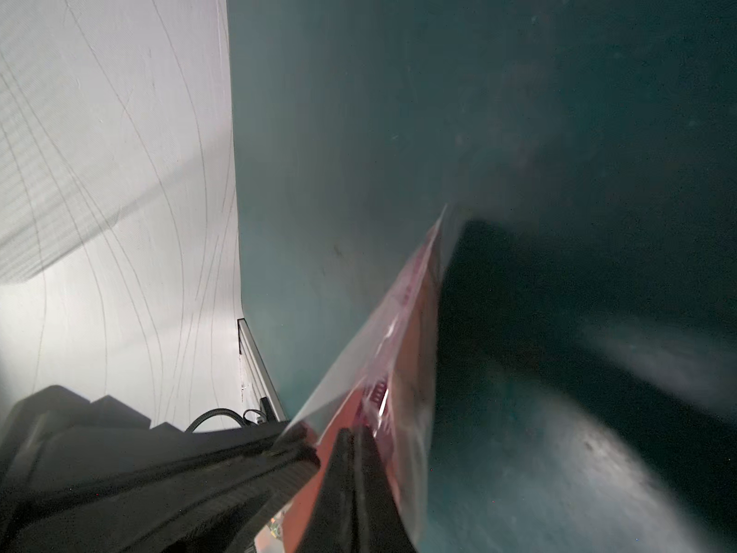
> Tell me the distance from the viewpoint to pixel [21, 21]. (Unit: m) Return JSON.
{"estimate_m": 0.356}
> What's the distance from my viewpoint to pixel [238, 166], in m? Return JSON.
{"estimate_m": 0.478}
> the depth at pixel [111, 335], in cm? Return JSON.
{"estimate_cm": 54.0}
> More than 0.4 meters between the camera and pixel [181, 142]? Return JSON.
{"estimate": true}
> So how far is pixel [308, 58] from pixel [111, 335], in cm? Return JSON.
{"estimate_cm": 59.4}
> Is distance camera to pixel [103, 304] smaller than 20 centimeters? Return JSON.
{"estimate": false}
